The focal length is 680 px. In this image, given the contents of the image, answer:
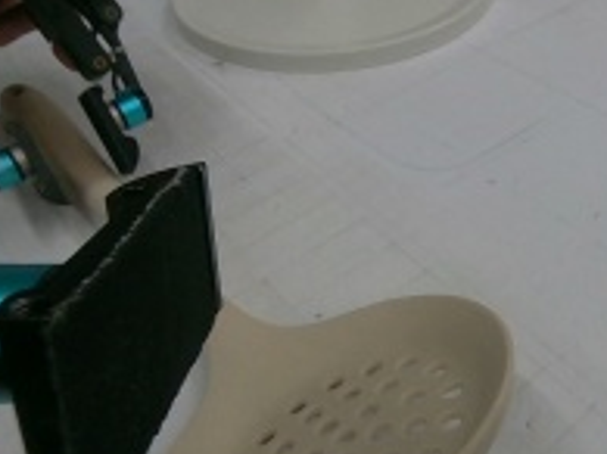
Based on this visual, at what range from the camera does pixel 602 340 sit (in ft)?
0.727

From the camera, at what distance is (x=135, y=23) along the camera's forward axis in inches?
17.34

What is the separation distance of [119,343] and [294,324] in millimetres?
172

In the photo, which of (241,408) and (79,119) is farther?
(79,119)

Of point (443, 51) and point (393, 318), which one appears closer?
point (393, 318)

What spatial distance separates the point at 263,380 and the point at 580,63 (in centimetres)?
24.0

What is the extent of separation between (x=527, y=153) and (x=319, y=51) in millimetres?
132

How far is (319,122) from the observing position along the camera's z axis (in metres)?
0.335

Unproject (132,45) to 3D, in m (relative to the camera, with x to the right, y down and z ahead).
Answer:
(-0.101, -0.110, 0.418)

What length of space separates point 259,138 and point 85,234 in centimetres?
8.9

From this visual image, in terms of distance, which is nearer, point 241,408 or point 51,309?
point 51,309

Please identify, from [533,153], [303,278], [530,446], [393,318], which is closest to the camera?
[530,446]

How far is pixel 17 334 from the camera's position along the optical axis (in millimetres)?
67

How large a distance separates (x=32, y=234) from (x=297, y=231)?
0.112 meters

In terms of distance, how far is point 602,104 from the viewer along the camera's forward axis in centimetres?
31.4

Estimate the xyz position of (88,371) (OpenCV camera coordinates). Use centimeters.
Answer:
(-2.1, 1.4, 7.3)

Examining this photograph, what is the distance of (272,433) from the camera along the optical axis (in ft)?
0.699

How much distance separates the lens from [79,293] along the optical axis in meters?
0.071

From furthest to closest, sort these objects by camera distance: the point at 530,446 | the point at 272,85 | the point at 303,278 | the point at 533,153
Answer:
the point at 272,85 → the point at 533,153 → the point at 303,278 → the point at 530,446

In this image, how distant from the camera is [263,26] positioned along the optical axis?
1.291 ft

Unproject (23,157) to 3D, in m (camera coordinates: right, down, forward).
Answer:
(-0.109, -0.029, 0.287)

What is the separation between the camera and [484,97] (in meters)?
0.332

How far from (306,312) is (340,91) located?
14.4 cm
